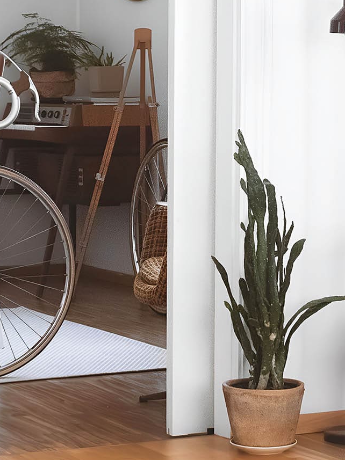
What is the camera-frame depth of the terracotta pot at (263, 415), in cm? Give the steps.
Edges: (222, 391), (304, 391)
True size across the view: about 21.0 cm
Apparent size = 304 - 222 = 82 px
Focal length: about 1300 px
Depth = focal length * true size / apparent size = 1300 * 21.0 / 82 = 332.9 cm
